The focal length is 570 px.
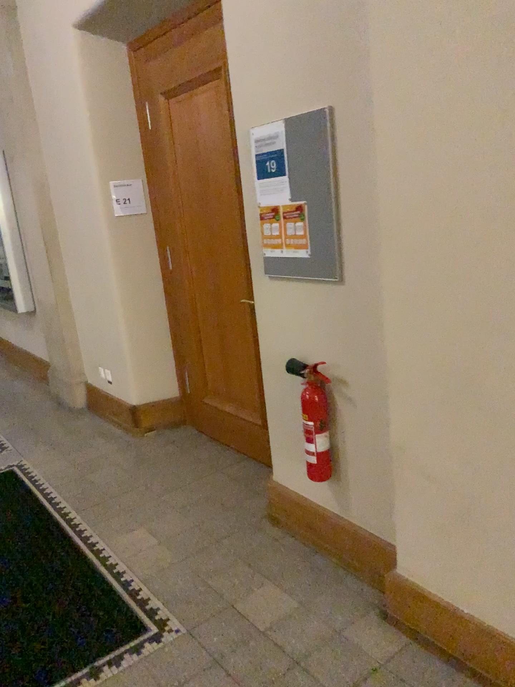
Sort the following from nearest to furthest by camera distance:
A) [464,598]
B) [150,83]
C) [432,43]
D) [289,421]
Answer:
[432,43] → [464,598] → [289,421] → [150,83]

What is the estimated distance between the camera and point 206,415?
384 centimetres

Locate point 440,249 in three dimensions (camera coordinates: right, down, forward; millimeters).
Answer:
(508, -239, 1575)

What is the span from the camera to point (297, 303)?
2320 mm

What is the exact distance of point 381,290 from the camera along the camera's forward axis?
6.01ft

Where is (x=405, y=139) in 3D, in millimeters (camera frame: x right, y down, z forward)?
(415, -548, 1587)

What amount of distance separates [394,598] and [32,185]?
4.13 meters

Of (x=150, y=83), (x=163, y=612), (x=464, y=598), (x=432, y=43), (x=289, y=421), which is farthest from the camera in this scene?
(x=150, y=83)

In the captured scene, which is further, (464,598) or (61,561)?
(61,561)

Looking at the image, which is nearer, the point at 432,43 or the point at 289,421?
the point at 432,43

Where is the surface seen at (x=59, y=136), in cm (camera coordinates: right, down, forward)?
(-140, -141, 403)

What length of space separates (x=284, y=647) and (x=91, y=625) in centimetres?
76

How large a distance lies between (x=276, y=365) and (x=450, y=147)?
4.24 ft

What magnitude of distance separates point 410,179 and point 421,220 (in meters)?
0.12

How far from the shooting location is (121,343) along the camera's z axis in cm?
396

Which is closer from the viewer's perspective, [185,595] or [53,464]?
[185,595]

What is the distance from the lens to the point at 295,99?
2.05 meters

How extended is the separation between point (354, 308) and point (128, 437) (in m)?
2.43

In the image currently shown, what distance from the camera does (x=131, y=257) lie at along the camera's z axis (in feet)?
12.5

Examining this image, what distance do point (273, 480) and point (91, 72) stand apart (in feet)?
8.76

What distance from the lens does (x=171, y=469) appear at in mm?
3443

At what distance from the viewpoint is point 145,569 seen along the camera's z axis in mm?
2500

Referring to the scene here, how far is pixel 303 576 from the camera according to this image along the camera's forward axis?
2348 mm
